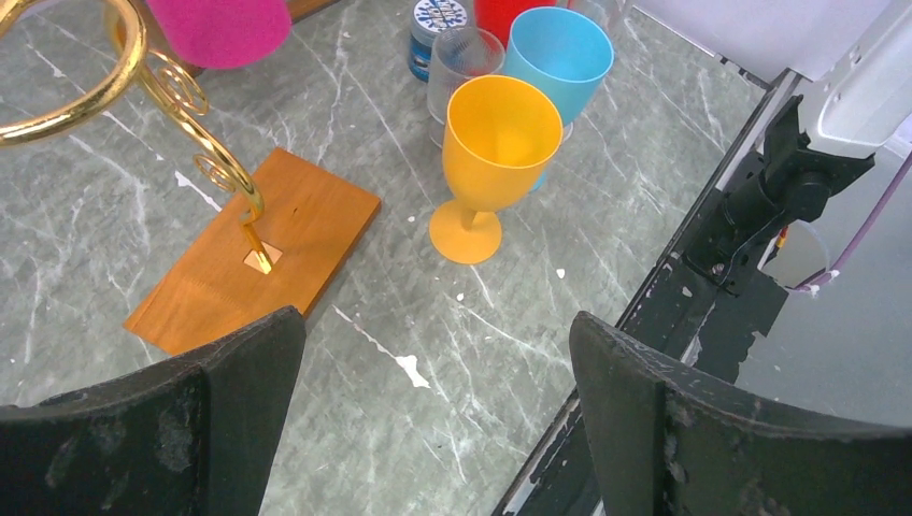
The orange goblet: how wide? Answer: 68 millimetres
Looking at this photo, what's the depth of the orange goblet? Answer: 382 millimetres
